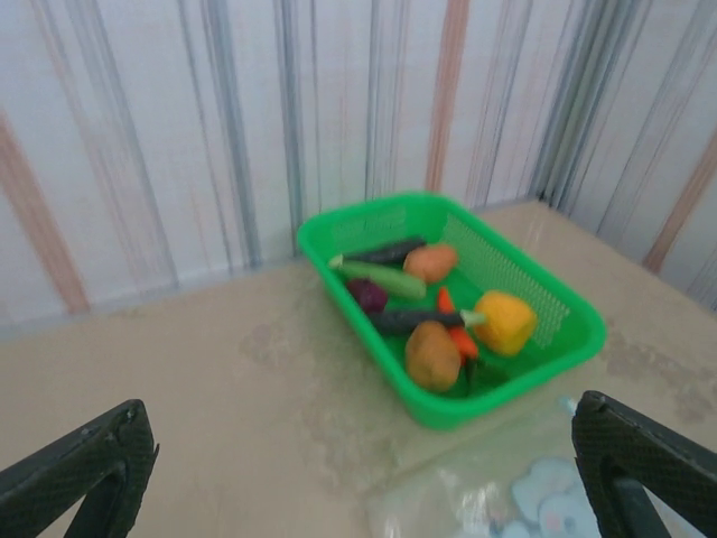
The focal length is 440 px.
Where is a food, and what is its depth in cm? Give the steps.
Position in the image: (431, 262)
Edge pixels: (412, 251), (451, 270)
Size in the image = √((451 - 412)² + (270 - 251)²) = 43 px
True size ≈ 6.5 cm
Depth = focal length × true size / size in the image = 440 × 6.5 / 43 = 66.5 cm
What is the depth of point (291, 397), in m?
0.511
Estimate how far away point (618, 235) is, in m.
0.828
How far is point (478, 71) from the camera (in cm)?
71.6
